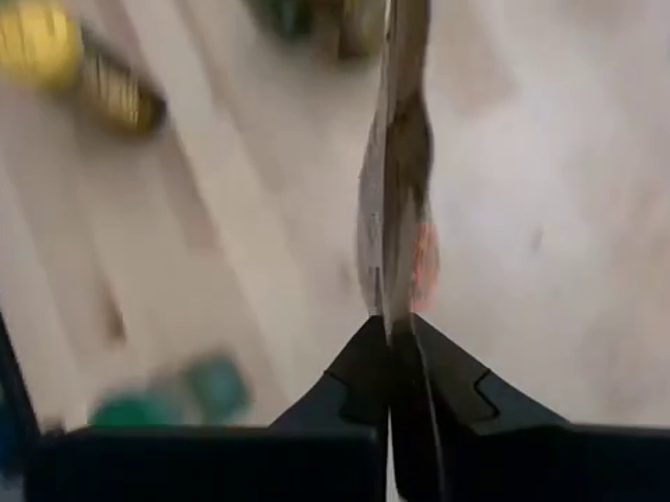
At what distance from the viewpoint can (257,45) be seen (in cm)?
34.0

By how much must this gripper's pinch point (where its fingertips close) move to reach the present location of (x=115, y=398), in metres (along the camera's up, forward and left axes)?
(-0.053, 0.116, 0.122)

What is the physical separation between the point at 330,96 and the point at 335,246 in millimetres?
109

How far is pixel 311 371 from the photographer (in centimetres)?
31.3

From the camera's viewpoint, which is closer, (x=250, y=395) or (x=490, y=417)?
(x=490, y=417)

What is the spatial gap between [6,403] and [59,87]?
0.247m

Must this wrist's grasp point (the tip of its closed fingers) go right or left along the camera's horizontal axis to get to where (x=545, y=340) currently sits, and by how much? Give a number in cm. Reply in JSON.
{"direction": "right", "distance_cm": 12.3}

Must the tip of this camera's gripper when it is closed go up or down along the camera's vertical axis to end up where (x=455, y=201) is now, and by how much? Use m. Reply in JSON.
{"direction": "up", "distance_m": 0.053}

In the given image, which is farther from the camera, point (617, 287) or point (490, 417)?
point (617, 287)

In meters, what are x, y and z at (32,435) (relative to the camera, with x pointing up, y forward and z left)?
(-0.138, 0.340, 0.226)

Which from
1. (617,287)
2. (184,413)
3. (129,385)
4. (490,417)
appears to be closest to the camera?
(490,417)

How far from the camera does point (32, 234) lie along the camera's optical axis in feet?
1.170

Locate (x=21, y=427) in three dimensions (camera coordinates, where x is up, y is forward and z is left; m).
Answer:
(-0.133, 0.344, 0.236)

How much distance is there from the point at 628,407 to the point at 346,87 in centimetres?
28.5

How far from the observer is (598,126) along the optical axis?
0.973ft

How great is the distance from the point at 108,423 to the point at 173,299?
0.411ft

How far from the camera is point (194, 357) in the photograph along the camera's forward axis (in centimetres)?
32.7

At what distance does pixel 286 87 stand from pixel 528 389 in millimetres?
269

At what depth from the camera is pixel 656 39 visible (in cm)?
29.5

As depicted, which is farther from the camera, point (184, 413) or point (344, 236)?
point (344, 236)

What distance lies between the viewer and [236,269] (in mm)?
328

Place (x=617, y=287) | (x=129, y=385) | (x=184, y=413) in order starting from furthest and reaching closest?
(x=129, y=385) > (x=617, y=287) > (x=184, y=413)

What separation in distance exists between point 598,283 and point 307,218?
19.9 cm

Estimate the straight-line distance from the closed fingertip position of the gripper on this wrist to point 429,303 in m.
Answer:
0.202

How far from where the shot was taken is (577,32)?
0.304 meters

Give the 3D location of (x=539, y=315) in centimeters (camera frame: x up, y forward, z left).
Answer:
(-4.3, 29.2, -13.4)

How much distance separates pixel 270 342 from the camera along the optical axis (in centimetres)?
31.9
